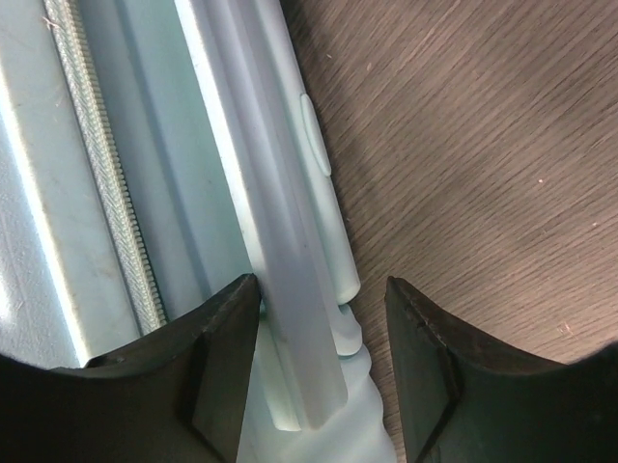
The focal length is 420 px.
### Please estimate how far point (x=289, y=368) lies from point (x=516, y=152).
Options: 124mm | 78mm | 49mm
124mm

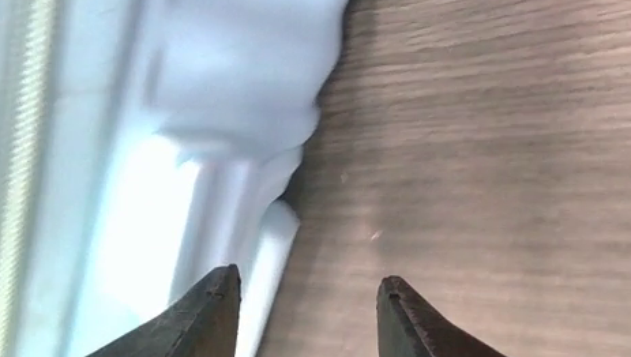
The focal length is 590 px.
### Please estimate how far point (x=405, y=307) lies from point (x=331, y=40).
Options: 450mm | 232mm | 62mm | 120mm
120mm

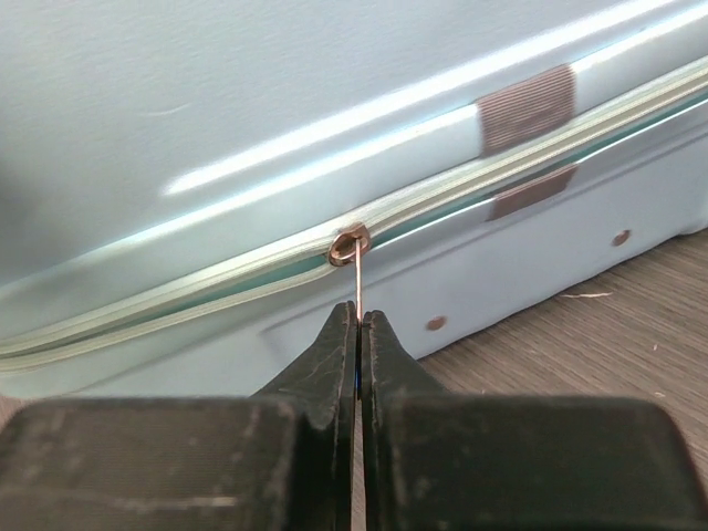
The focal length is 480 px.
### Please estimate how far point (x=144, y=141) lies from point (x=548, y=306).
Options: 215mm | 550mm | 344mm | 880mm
215mm

